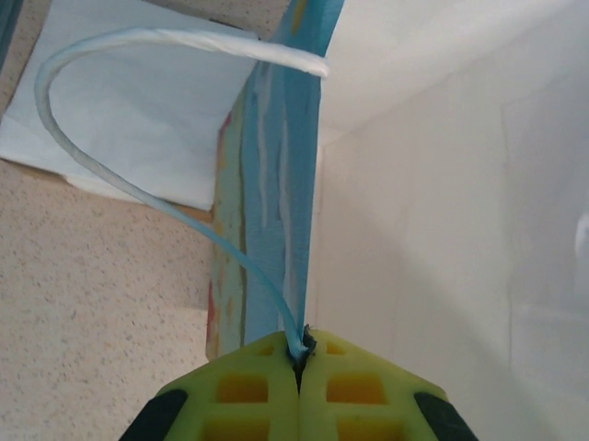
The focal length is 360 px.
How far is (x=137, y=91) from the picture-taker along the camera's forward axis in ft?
1.164

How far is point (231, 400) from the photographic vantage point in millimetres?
70

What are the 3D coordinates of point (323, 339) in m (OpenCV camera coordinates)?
(0.007, 0.028, 0.084)

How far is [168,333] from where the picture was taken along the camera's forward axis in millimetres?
374

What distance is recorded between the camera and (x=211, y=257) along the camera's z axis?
1.301 ft

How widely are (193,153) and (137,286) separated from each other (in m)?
0.153

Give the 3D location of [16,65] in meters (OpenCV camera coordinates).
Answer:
(-0.312, -0.173, 0.398)

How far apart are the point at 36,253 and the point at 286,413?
40.6 cm

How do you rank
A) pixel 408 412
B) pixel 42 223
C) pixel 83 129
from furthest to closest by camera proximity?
pixel 42 223, pixel 83 129, pixel 408 412

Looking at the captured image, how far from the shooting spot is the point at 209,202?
348mm

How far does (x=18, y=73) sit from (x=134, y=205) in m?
0.198

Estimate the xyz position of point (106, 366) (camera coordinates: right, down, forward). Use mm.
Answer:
(-189, 147, 357)

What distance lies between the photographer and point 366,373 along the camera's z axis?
0.227ft

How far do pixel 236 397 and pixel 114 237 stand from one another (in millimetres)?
360

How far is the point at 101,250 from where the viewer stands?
14.82 inches

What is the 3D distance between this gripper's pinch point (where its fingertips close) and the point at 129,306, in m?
0.333

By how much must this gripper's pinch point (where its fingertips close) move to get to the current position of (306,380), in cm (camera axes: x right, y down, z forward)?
(0.1, -0.5, -2.8)

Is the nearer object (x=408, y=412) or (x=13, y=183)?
(x=408, y=412)

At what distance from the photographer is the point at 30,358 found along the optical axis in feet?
1.134

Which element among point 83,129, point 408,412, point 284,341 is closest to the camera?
point 408,412

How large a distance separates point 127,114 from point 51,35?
0.107 metres

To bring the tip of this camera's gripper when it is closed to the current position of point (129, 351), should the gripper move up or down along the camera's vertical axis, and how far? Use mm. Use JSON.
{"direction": "down", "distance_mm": 100}

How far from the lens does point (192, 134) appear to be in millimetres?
356

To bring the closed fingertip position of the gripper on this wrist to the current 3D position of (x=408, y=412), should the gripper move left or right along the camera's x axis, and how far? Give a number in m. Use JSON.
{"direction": "right", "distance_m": 0.017}

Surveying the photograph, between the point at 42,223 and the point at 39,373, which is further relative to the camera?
the point at 42,223

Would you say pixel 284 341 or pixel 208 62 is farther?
pixel 208 62
